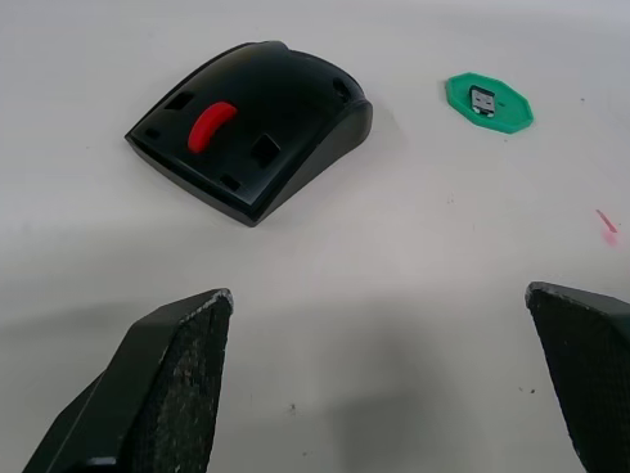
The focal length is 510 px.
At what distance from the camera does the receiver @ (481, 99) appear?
9.9 in.

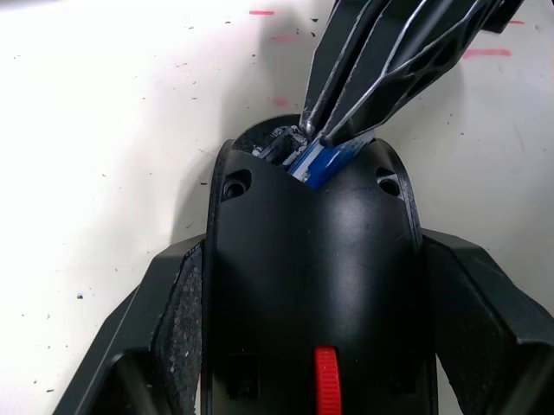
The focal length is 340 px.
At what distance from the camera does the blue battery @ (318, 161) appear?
3.6 in.

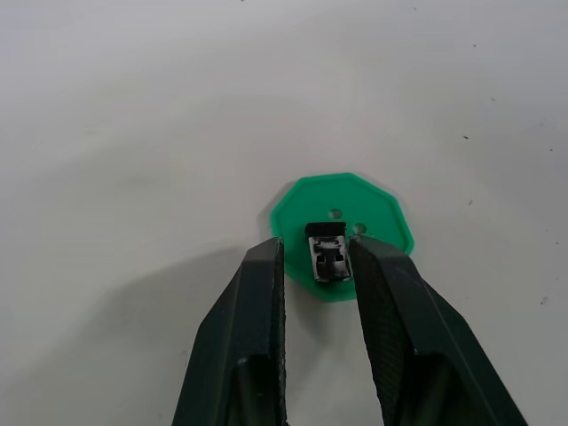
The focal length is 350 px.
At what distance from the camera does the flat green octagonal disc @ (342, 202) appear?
5.0 in.

